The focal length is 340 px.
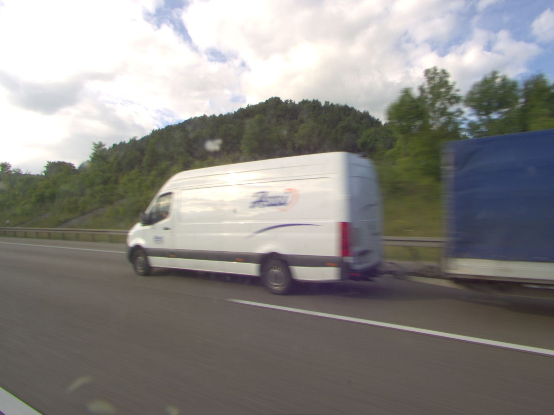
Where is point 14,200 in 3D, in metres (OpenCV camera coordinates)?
(-38.72, -0.97, 52.57)

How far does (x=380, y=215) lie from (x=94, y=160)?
56.7 m

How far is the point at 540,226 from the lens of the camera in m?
4.15

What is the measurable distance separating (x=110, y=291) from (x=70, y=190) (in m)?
45.7

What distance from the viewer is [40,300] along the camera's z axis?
20.8ft

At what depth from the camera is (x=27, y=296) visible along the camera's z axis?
6.72 m

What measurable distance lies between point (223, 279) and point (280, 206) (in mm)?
2718

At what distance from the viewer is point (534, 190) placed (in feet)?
13.7

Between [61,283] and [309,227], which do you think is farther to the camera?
[61,283]

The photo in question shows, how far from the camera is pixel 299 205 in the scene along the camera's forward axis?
6234 millimetres

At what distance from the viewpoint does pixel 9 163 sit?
7222cm

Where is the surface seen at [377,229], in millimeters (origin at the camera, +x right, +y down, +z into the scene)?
(1617, 340, 5354)

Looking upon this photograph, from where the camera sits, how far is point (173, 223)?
8.32 m

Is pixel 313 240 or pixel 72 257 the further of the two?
pixel 72 257

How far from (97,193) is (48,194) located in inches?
346

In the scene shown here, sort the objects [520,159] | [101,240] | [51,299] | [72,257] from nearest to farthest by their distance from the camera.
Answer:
1. [520,159]
2. [51,299]
3. [72,257]
4. [101,240]

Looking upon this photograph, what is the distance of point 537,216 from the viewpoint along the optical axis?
4.15 m

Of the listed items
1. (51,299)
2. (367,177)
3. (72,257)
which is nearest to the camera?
(367,177)

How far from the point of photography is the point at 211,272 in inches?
300

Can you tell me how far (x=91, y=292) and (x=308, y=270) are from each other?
4.36m

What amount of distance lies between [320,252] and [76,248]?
1454 centimetres

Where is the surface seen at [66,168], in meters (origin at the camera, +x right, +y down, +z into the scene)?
(-32.78, -5.91, 55.26)

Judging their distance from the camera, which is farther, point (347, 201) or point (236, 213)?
point (236, 213)
